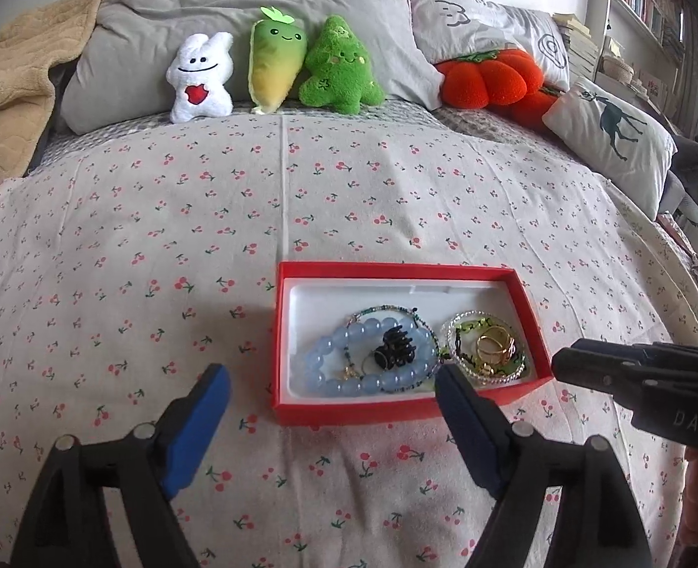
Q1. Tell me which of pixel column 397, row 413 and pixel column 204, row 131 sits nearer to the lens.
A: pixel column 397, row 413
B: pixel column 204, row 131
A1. A

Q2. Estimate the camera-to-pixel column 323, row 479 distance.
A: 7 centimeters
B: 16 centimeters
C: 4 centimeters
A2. B

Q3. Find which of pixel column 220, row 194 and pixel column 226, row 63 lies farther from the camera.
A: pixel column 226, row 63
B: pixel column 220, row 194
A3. A

